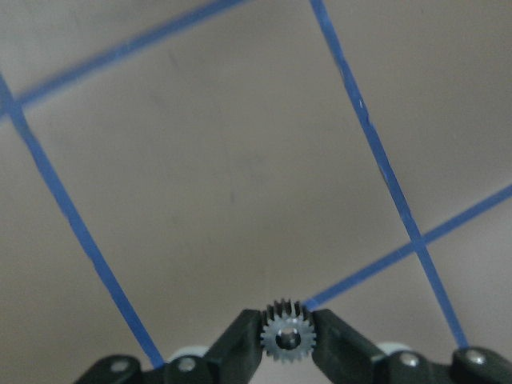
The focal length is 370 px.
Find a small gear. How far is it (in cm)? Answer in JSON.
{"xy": [289, 335], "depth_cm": 14.3}
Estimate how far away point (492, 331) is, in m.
0.34
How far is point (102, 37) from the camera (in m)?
0.27
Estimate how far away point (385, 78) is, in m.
0.30
